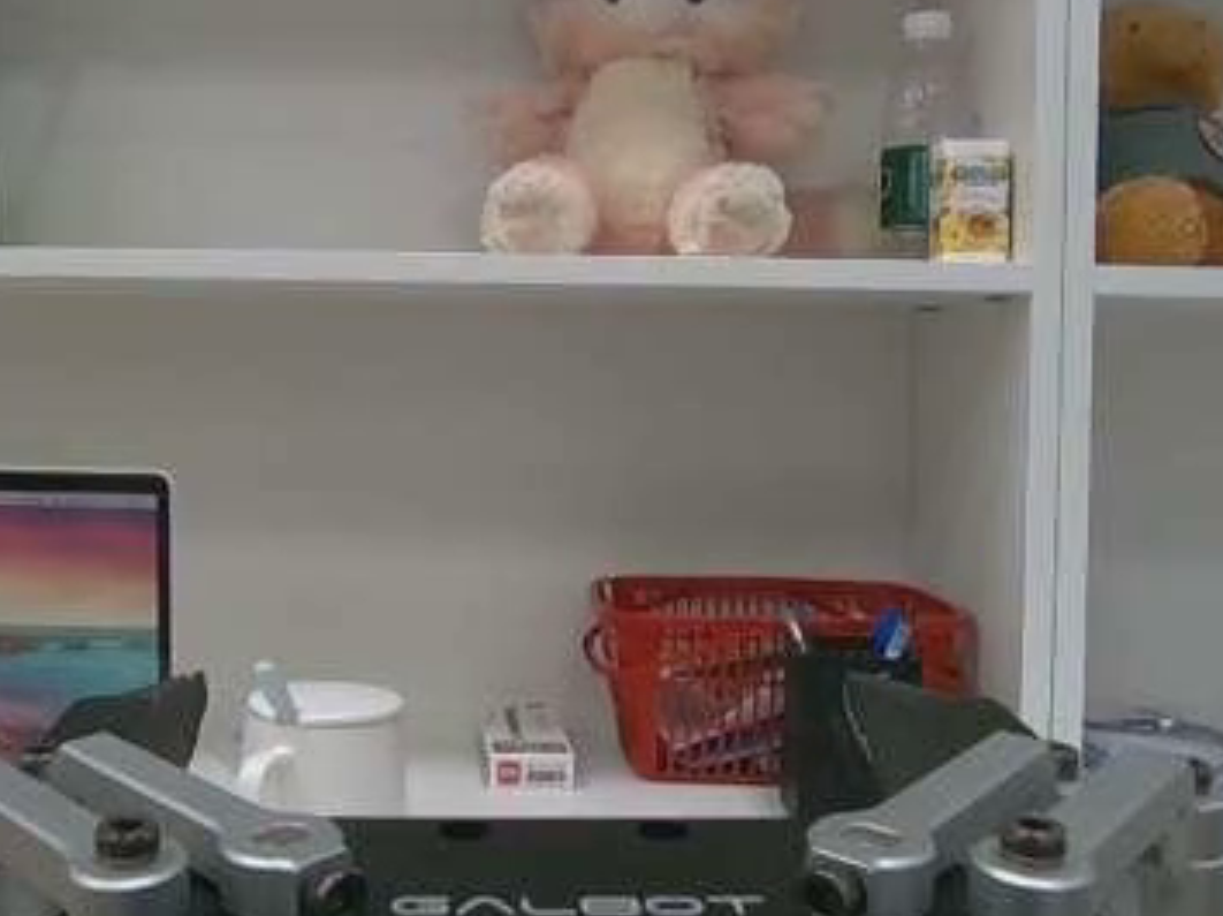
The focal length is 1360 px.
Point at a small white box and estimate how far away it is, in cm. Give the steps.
Location: (523, 741)
Edges: (481, 746), (571, 746)
Span in the image = 571 - 481 = 90 px
Actual span ~ 6.1 cm
Depth = focal length * actual span / span in the image = 1360 * 6.1 / 90 = 92.2 cm
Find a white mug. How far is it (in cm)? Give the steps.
Location: (329, 762)
Edges: (243, 748), (402, 748)
Span in the image = 402 - 243 = 159 px
Actual span ~ 8.3 cm
Depth = focal length * actual span / span in the image = 1360 * 8.3 / 159 = 71.0 cm
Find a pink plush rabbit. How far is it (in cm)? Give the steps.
Location: (661, 122)
Edges: (546, 81), (825, 105)
Span in the image = sqrt((825 - 546)**2 + (105 - 81)**2) = 280 px
Actual span ~ 19.8 cm
Depth = focal length * actual span / span in the image = 1360 * 19.8 / 280 = 96.2 cm
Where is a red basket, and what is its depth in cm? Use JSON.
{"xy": [692, 648], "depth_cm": 88.7}
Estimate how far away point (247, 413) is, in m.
1.079
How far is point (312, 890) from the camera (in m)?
0.116
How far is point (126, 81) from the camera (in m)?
1.080
